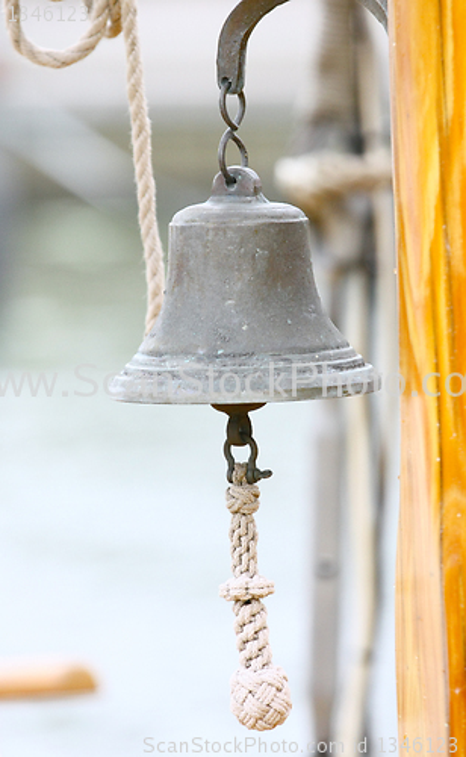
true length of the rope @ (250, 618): 20.3 cm
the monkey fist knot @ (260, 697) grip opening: 4.4 cm
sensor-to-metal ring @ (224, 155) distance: 111.4 cm
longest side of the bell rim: 19.5 cm
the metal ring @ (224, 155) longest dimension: 4.1 cm
